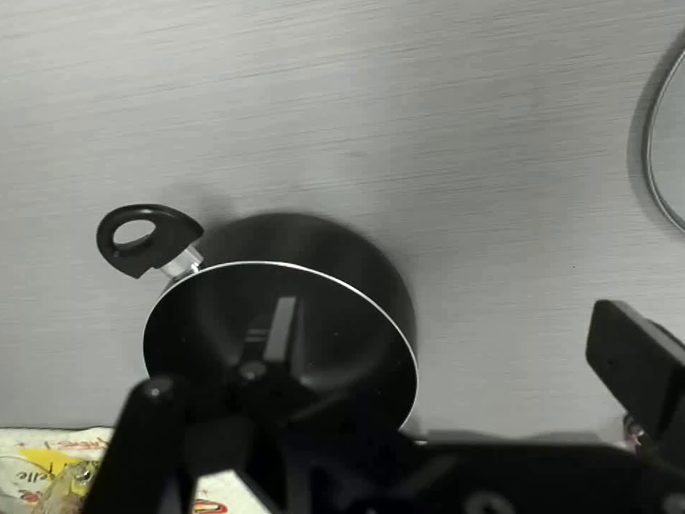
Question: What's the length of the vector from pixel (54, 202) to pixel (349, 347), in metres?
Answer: 0.330 metres

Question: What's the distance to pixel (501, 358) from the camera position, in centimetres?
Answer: 55.8 centimetres

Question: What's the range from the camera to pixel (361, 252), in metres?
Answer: 0.464 metres

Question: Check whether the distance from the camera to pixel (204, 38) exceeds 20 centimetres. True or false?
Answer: True

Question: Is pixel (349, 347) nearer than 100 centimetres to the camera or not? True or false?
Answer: True

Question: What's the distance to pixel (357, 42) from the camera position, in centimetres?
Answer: 40.0 centimetres

